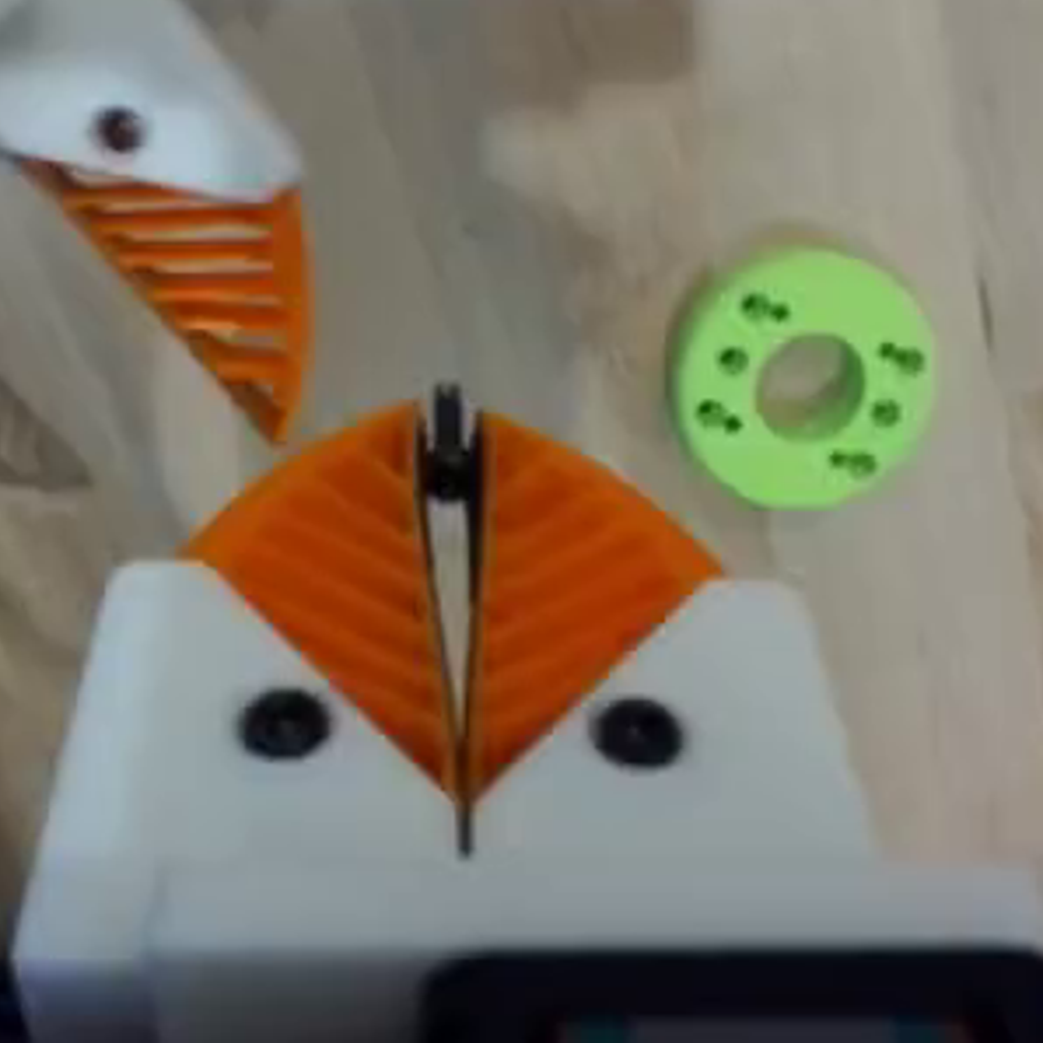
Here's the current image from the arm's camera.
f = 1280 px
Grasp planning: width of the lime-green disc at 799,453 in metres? 0.088 metres
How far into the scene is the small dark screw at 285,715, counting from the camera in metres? 0.140 metres
